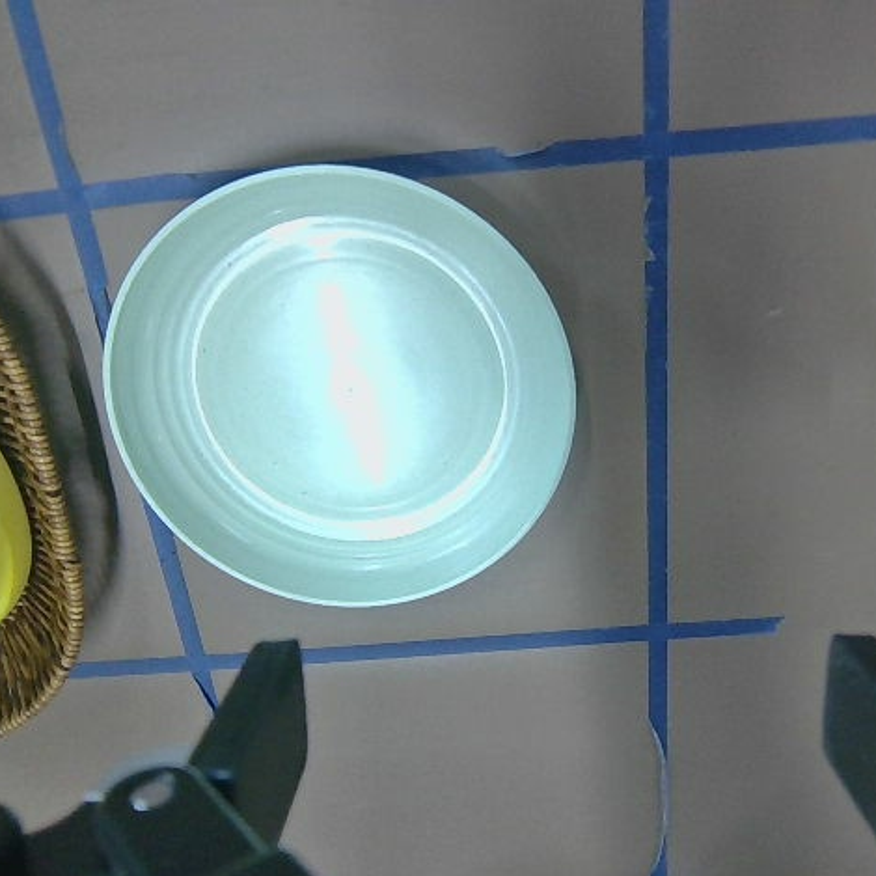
Q1. Vertical offset of the plate at (340, 368) w.r.t. gripper axis, gripper frame.
A1. up: 26 mm

Q2. Measure the sideways offset of the plate at (340, 368) from the jaws.
A2. left: 86 mm

Q3. Give the along-axis distance from the fingertip plane to the plate at (340, 368).
A3. 225 mm

